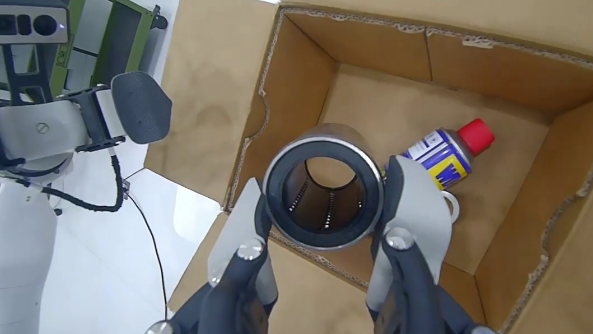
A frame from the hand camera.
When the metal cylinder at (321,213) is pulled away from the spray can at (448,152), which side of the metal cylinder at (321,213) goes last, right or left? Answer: Right.
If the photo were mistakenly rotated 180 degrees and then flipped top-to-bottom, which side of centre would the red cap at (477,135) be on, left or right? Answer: Left.
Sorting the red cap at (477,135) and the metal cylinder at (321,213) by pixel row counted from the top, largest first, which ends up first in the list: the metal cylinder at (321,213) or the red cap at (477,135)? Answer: The metal cylinder.
